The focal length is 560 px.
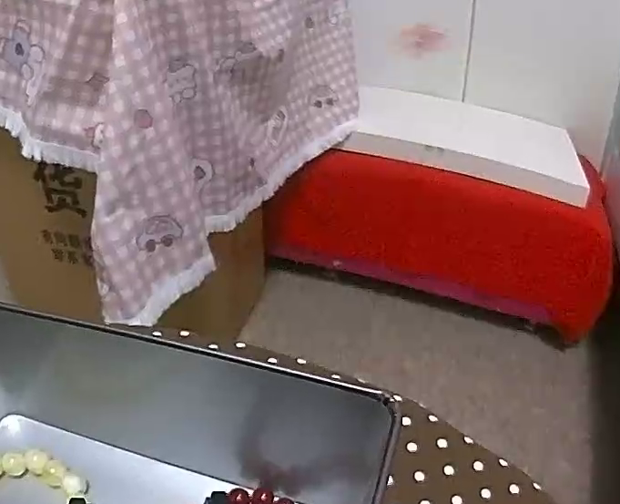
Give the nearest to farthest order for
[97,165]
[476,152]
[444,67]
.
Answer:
[97,165] → [476,152] → [444,67]

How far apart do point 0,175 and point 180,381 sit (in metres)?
0.908

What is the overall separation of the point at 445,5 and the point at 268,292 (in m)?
0.823

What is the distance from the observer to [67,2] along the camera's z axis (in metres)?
0.606

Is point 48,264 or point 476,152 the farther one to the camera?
point 476,152

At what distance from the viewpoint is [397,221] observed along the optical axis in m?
1.185

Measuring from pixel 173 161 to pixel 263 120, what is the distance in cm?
29.5

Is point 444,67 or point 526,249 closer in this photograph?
point 526,249

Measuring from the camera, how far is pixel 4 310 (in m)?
0.147

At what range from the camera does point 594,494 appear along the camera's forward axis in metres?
0.947

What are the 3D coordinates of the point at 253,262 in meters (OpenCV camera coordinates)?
(-0.122, 0.022, 1.224)

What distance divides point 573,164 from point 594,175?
7.09 inches

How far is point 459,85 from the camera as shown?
1.332m

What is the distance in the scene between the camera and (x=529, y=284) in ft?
3.836

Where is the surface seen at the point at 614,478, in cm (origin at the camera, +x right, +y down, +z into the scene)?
(66.0, 39.6, 97.9)

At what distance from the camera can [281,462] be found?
159 mm

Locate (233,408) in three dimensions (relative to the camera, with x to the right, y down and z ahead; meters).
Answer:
(-0.020, 0.042, 0.148)

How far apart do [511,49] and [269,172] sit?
2.355 ft

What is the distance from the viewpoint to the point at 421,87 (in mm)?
1362

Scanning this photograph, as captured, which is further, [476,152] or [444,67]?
[444,67]

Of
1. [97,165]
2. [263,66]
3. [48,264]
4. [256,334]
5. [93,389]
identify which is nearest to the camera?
[93,389]

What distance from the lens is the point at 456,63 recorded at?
1.302 meters

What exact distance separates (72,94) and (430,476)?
65.1 cm
